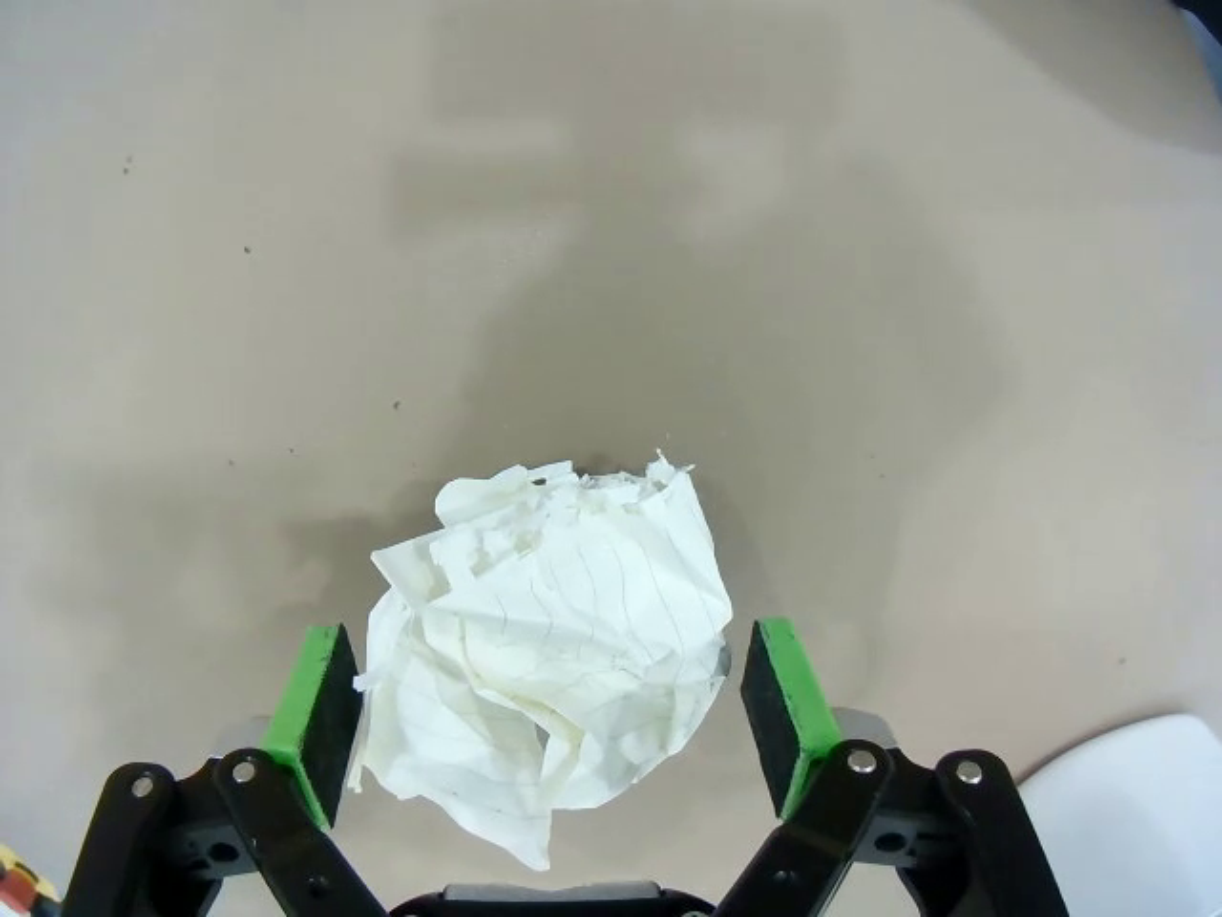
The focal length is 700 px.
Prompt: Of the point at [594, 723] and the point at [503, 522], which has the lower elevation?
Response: The point at [503, 522].

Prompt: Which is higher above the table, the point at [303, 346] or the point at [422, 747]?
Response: The point at [422, 747].

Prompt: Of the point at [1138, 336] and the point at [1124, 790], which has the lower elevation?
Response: The point at [1138, 336].

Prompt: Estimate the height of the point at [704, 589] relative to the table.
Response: 3.1 cm.

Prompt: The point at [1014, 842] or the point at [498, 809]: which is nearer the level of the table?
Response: The point at [498, 809].

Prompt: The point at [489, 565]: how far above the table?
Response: 3.0 cm.

